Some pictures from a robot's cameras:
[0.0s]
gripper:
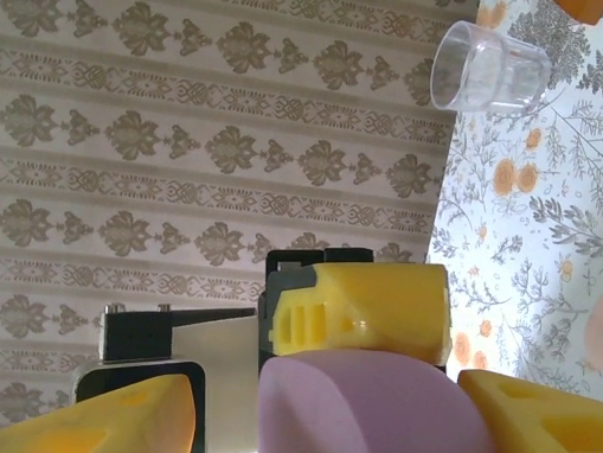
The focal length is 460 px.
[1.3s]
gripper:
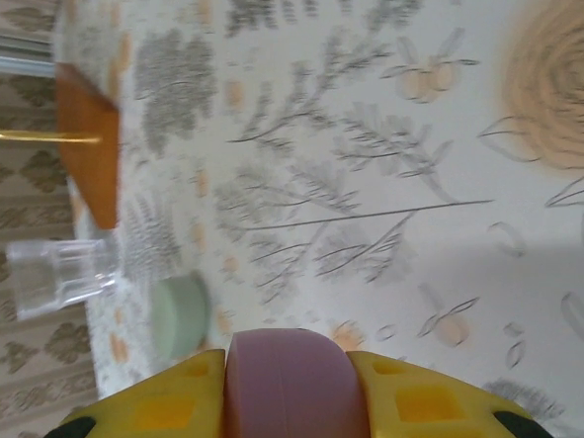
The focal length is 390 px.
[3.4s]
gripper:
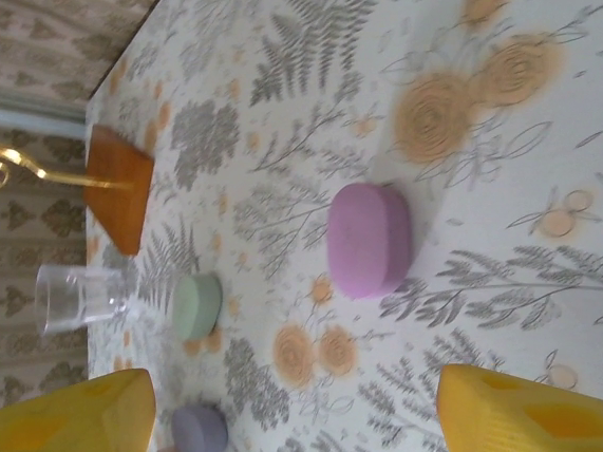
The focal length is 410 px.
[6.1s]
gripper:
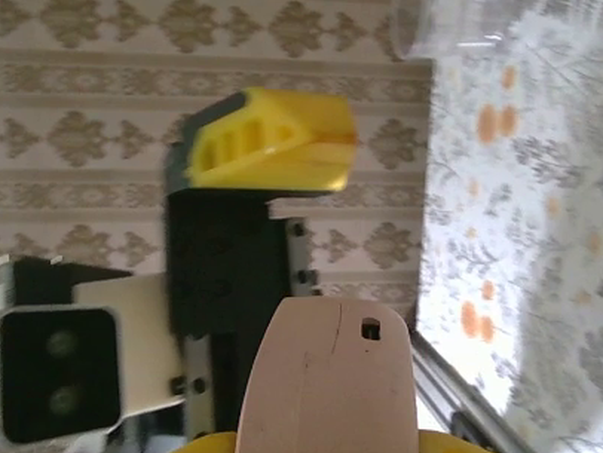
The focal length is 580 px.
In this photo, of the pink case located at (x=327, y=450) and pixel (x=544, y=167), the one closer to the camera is the pink case located at (x=327, y=450).
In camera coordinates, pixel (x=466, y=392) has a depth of 61.4 cm.
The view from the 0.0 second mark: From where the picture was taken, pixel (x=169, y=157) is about 66.0 cm away.
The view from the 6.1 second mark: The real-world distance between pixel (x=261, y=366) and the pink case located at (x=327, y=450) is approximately 1.7 cm.
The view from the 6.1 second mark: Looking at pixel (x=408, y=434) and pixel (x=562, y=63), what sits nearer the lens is pixel (x=408, y=434).
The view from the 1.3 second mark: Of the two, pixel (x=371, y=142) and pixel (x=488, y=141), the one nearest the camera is pixel (x=488, y=141).
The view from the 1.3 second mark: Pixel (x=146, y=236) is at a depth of 32.8 cm.
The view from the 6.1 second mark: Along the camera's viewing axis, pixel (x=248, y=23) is 73.1 cm out.
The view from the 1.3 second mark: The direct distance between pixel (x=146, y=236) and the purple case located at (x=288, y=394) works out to 28.4 cm.
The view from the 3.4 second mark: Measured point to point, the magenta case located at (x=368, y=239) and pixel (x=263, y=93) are 16.8 cm apart.
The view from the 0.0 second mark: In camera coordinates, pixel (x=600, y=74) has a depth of 36.4 cm.
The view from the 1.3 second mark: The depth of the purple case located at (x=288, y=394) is 7.2 cm.
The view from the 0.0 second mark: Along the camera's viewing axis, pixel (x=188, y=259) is 69.9 cm out.
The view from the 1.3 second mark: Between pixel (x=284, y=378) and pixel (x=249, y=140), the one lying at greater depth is pixel (x=249, y=140).
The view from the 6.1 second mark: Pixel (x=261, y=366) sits 9.2 cm from the camera.
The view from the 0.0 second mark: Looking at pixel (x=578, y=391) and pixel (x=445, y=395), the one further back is pixel (x=578, y=391).
